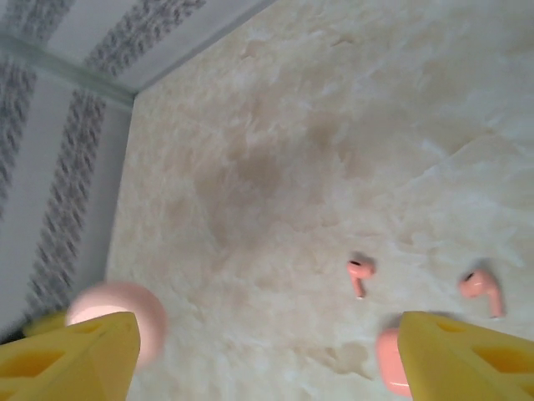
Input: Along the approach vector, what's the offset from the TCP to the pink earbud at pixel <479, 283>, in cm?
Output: 9.7 centimetres
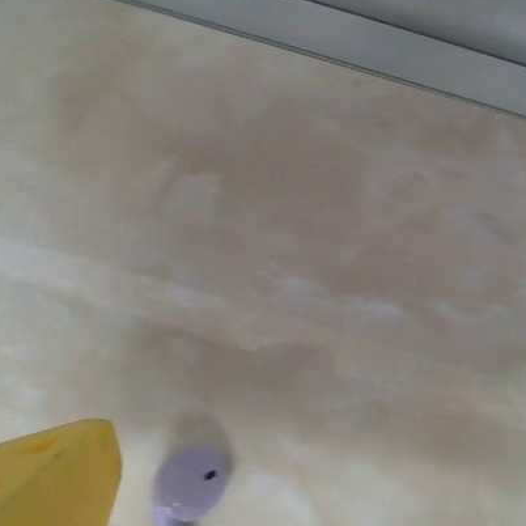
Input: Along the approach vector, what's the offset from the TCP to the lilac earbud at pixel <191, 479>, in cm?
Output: 1.9 centimetres
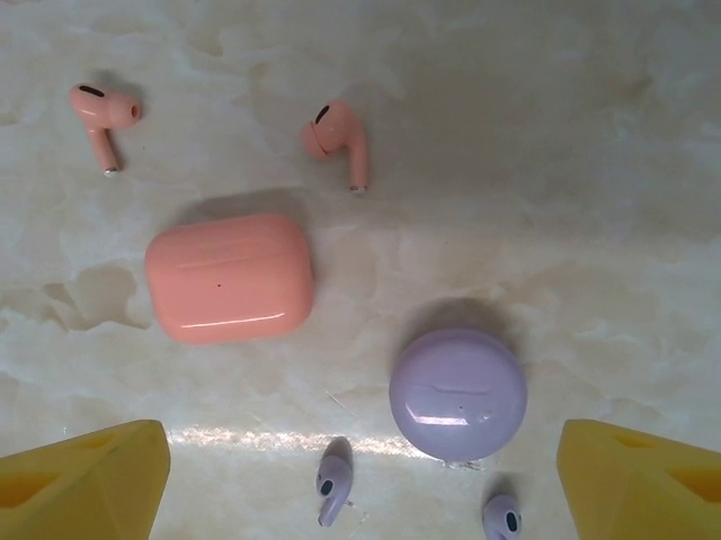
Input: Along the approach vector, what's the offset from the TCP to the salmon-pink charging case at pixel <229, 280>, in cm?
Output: 6.8 centimetres
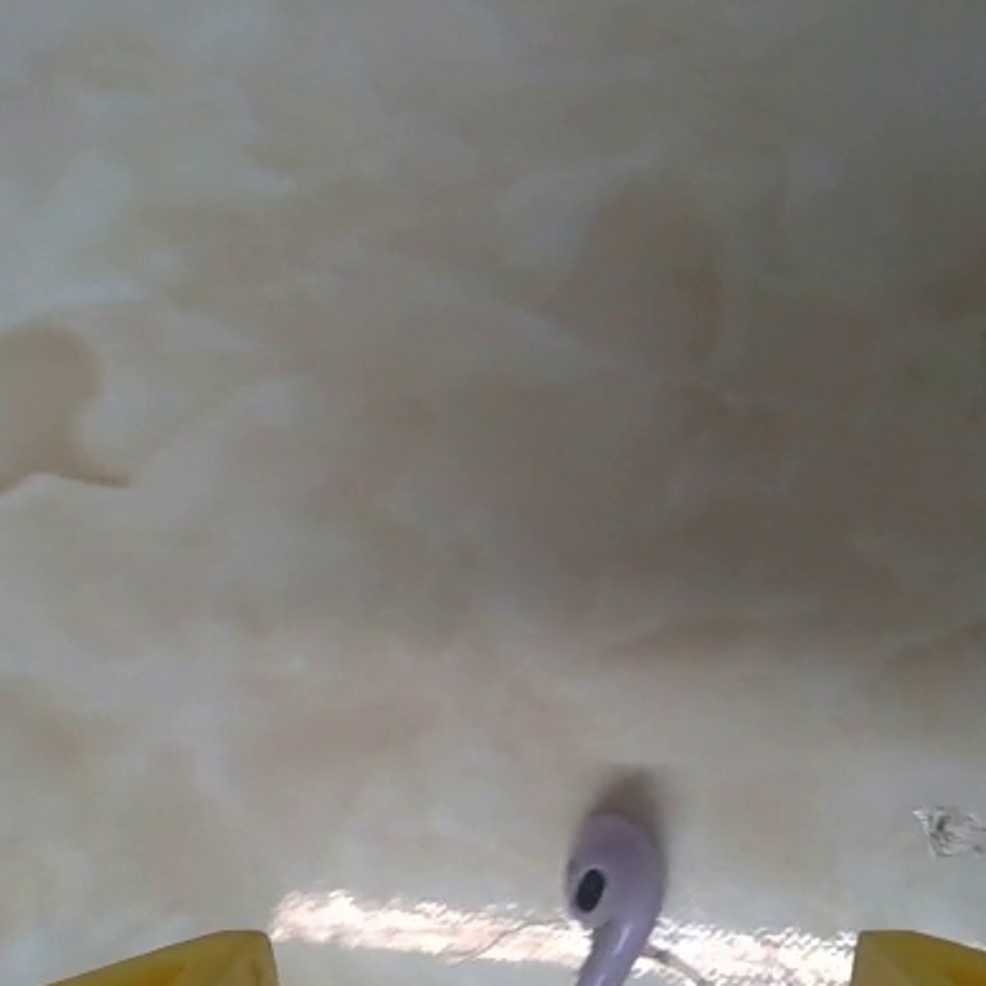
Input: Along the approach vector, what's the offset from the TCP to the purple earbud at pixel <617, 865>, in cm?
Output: 3.9 centimetres
